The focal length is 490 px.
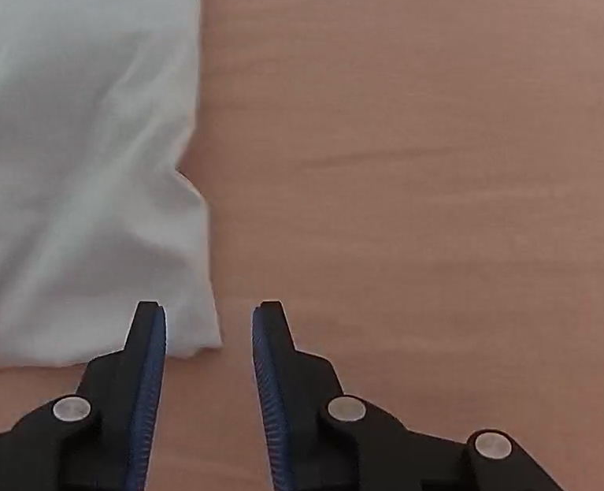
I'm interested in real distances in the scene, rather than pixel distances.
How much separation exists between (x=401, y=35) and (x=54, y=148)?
128mm

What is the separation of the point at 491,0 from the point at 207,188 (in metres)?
0.117

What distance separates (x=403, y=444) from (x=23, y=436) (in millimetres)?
62

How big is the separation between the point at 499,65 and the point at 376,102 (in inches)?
1.67

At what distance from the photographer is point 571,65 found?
13.1 centimetres

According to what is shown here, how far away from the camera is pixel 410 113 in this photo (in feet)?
0.452

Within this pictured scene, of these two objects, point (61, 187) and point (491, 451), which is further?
point (61, 187)

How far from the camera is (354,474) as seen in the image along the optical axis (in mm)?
71

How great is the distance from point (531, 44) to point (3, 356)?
0.210 m

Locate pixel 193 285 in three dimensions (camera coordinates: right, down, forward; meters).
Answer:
(-0.031, 0.012, 0.140)

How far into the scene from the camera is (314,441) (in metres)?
0.078

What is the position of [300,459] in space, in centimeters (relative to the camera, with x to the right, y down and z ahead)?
(0.1, 3.5, 7.5)

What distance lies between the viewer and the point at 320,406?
83 millimetres

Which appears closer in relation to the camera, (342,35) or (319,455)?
(319,455)

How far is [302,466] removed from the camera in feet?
0.244

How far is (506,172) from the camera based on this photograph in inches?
4.96

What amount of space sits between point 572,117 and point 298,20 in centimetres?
9.8

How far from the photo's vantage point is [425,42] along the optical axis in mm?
145

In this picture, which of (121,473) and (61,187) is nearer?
(121,473)

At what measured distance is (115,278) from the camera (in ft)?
0.473

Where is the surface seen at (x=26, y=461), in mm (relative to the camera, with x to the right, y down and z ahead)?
(-40, 35, 61)
